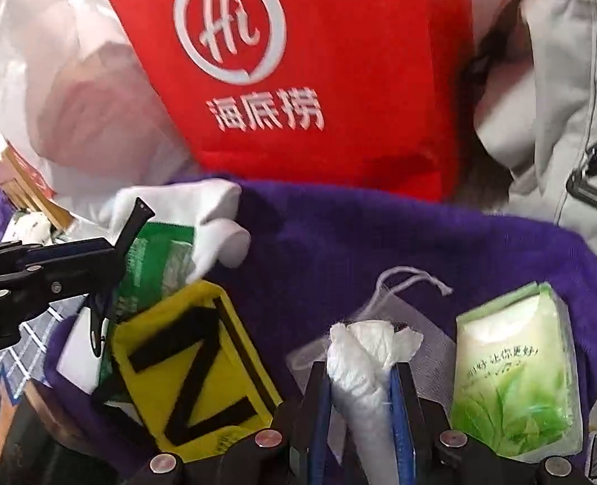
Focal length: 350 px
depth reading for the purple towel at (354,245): 22.2 cm
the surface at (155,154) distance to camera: 31.3 cm
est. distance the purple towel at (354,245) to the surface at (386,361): 11.9 cm
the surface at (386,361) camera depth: 11.0 cm
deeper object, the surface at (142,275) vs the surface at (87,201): the surface at (87,201)
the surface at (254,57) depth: 18.4 cm
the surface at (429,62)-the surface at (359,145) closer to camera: the surface at (429,62)
